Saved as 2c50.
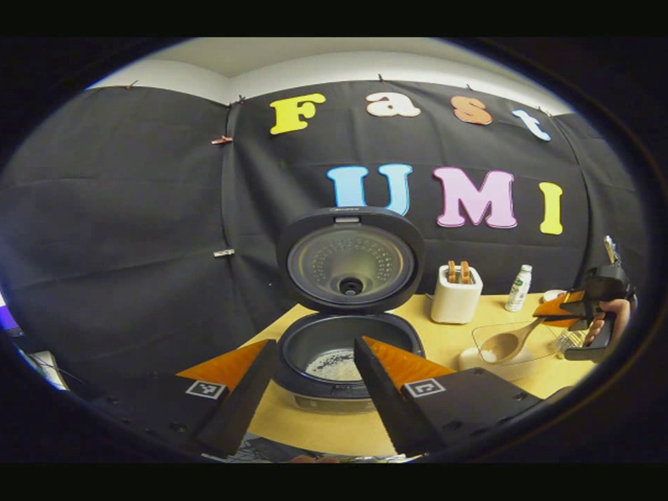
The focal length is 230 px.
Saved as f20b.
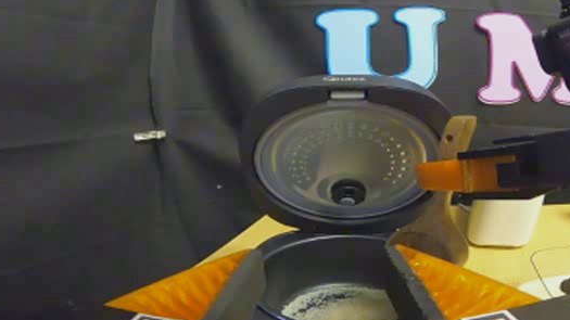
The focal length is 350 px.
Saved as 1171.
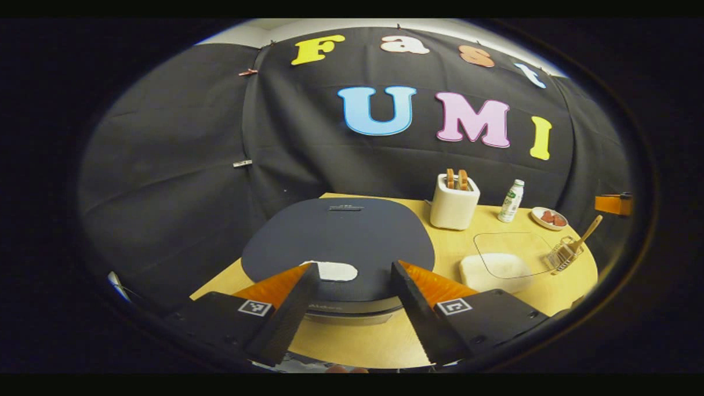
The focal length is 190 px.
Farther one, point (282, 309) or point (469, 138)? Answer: point (469, 138)
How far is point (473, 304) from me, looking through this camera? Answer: about 66 millimeters
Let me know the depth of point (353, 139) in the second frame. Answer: about 379 millimeters
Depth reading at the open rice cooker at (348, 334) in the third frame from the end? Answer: about 417 millimeters
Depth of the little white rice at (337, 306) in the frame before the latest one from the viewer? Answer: about 411 millimeters
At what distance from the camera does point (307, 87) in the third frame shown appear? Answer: about 746 millimeters
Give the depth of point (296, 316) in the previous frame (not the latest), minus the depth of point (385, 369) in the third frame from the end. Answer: 302 millimeters
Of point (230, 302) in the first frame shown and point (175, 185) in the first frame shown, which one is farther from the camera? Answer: point (230, 302) in the first frame shown
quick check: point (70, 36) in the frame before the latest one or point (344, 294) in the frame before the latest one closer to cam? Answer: point (344, 294) in the frame before the latest one
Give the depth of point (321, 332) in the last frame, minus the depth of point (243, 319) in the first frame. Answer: -899 millimeters
